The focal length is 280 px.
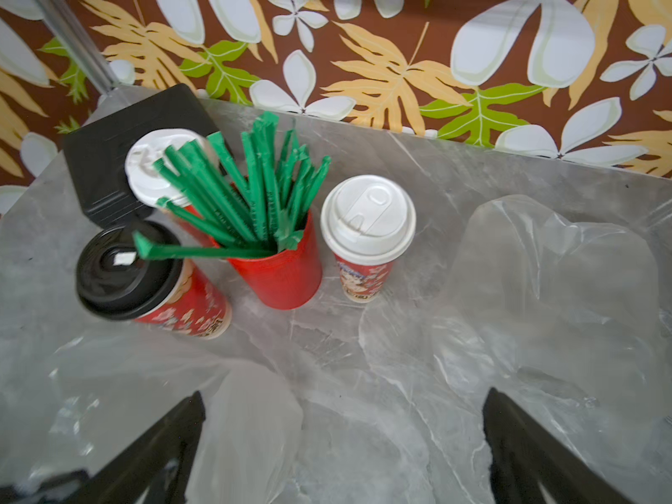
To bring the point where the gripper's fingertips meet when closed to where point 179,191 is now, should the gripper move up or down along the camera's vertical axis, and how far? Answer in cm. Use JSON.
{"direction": "up", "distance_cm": 10.1}

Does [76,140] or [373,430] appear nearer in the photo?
[373,430]

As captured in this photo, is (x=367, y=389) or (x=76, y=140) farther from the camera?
(x=76, y=140)

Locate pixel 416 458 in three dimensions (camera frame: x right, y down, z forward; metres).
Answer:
(0.093, 0.222, 0.327)

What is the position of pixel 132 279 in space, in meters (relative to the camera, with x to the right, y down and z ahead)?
(-0.168, 0.021, 0.235)

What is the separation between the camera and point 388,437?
337mm

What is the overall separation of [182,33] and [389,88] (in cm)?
39.8

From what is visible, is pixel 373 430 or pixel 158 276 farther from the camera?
pixel 373 430

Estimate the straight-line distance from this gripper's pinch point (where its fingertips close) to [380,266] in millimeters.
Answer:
190

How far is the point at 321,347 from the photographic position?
383 mm

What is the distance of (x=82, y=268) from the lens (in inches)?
9.44

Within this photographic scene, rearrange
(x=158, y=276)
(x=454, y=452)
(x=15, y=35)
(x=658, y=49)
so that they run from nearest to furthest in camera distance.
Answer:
(x=158, y=276)
(x=454, y=452)
(x=658, y=49)
(x=15, y=35)

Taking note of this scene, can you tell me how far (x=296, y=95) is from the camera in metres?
0.57

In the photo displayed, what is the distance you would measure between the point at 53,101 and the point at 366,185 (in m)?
0.72

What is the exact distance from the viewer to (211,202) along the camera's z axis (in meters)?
0.29

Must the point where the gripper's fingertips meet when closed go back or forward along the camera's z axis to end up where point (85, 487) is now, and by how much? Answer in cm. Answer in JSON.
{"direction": "back", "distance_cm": 3.0}

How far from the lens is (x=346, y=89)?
53.1cm

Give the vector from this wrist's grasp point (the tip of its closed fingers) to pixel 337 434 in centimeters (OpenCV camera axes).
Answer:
(0.1, 15.4, 24.5)

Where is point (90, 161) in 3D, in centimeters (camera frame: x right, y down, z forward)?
(-39.0, -13.4, 45.1)

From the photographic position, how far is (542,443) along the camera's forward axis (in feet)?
0.23

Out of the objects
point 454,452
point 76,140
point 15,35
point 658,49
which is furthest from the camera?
point 15,35

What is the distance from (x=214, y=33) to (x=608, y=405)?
0.79m

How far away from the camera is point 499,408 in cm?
9.1

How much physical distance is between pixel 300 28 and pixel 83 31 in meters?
0.48

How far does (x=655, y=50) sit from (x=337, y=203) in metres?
0.47

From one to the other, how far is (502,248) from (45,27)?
89.6 centimetres

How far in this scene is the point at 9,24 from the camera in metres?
0.50
